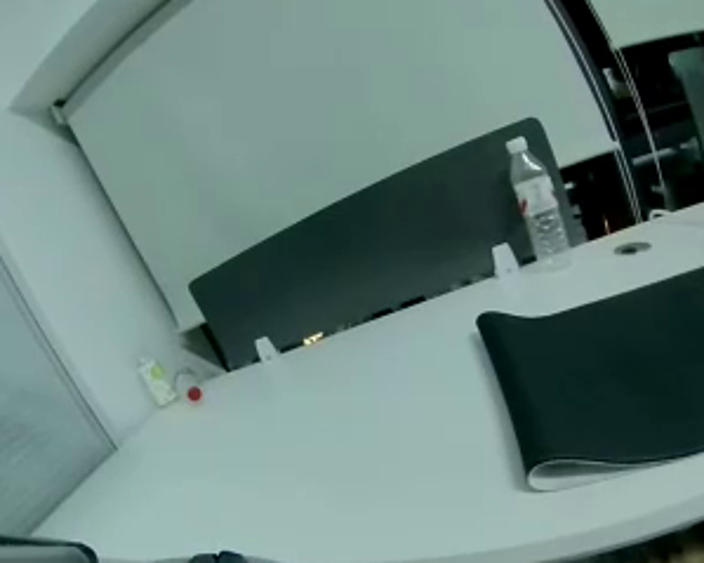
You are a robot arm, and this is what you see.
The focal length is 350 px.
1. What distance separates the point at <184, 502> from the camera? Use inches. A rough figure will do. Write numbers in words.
Thirteen inches
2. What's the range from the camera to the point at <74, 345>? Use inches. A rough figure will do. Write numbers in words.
Twenty-five inches
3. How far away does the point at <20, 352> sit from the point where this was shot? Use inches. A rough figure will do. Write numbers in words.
Twenty-one inches
